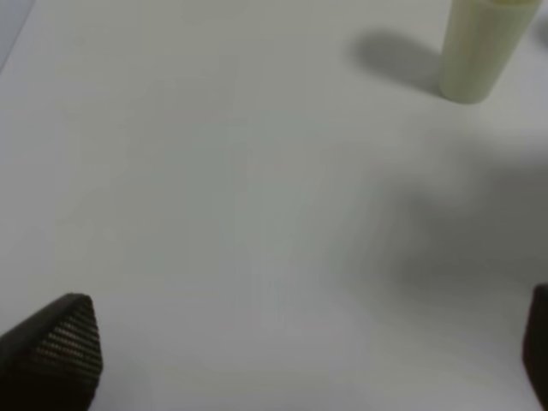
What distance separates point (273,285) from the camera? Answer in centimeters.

Close to 35.3 centimeters.

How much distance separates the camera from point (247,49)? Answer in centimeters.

Point (247,49) sits about 52.0 centimeters away.

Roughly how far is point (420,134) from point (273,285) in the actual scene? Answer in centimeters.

Roughly 19.0 centimeters.

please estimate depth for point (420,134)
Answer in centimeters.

Its depth is about 44.1 centimeters.

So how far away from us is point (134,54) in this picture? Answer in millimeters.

Maybe 519 millimeters.

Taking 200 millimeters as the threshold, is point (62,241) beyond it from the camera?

Yes

